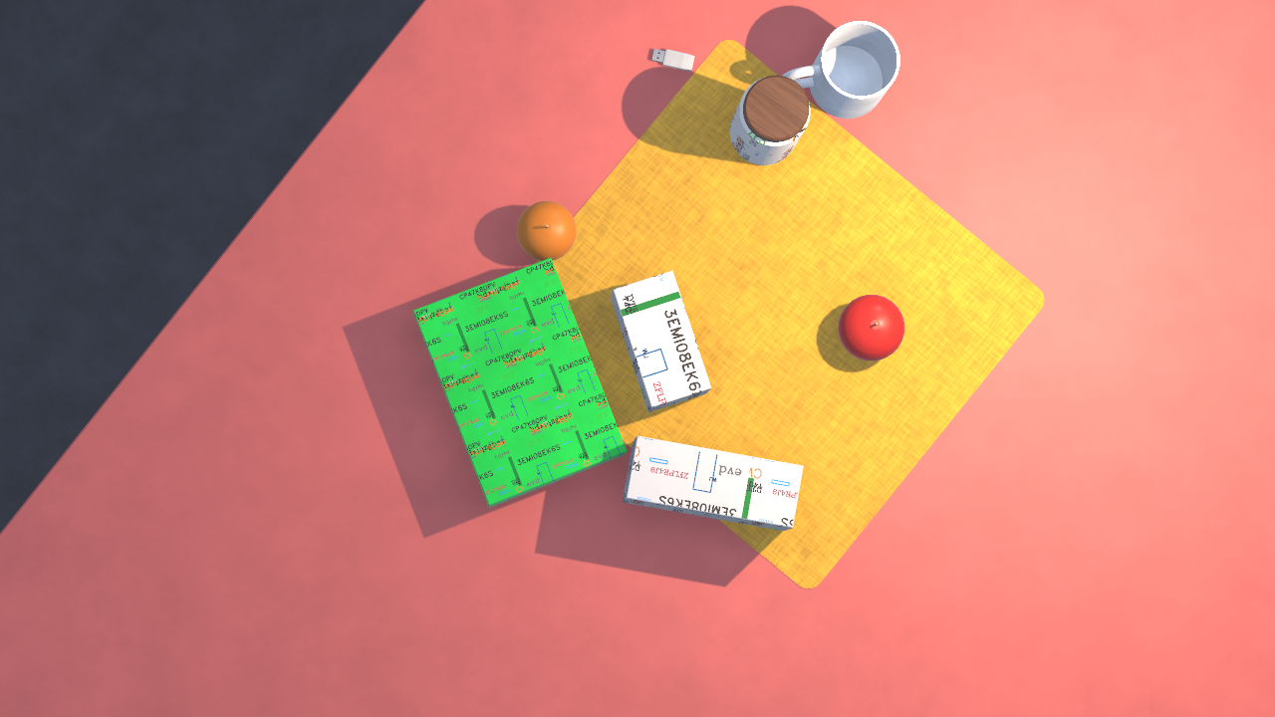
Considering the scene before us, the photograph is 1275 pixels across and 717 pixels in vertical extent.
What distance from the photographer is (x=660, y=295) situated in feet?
9.199

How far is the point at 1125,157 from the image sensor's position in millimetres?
2910

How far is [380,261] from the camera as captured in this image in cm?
286.2

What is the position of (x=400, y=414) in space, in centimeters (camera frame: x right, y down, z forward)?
(-23.9, 5.7, 284.9)

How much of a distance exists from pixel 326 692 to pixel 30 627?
301mm

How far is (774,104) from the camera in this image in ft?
9.031

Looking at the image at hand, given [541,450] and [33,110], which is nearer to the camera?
[541,450]

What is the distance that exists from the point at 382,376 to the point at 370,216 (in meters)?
0.164

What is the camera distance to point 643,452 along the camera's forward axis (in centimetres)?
276.3

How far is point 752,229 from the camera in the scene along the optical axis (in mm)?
2884

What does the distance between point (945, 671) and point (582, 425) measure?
44.7 centimetres

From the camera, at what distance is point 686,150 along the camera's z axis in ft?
9.474

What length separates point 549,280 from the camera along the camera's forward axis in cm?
281.0

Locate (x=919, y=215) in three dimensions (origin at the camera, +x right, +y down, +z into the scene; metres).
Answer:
(0.290, -0.147, 2.893)

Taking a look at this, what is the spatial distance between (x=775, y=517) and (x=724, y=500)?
0.172 feet

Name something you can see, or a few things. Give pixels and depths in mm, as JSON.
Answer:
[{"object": "USB stick", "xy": [673, 59], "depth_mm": 2889}]
